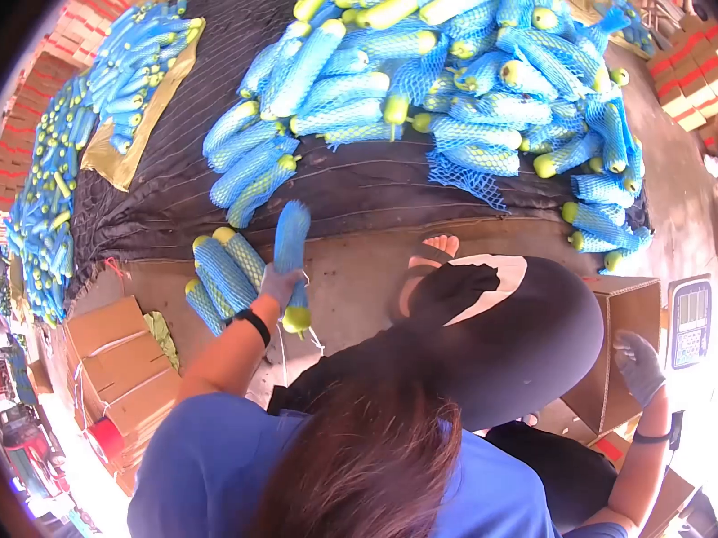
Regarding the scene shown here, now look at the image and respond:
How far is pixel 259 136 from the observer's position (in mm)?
639

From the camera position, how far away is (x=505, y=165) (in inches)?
23.51

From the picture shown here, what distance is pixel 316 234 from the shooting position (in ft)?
2.31

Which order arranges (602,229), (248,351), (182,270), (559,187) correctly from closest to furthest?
(248,351), (602,229), (559,187), (182,270)

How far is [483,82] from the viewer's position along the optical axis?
439 millimetres

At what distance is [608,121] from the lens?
441mm

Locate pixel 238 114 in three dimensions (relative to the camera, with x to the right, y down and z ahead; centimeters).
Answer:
(-34.7, -43.2, 63.1)

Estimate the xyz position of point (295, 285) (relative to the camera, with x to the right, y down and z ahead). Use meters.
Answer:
(-0.131, 0.033, 0.554)

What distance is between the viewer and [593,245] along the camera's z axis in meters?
0.56

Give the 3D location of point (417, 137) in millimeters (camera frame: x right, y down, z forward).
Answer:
(150, -354, 671)

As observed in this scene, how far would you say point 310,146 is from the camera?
2.310ft

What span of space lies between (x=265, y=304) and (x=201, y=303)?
0.35 m

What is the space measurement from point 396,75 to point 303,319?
0.61 m

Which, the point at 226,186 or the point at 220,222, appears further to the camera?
the point at 220,222

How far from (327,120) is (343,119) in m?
0.04

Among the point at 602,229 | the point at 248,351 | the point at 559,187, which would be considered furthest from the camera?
the point at 559,187

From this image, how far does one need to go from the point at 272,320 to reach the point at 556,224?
0.76 meters

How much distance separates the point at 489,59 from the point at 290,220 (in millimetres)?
582

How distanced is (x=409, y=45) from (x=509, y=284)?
2.008 ft

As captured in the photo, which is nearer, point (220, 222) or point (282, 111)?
point (282, 111)

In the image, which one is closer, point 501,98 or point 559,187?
point 501,98

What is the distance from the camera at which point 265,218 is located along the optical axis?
2.373 ft

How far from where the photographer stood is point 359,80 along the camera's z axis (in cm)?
53.6
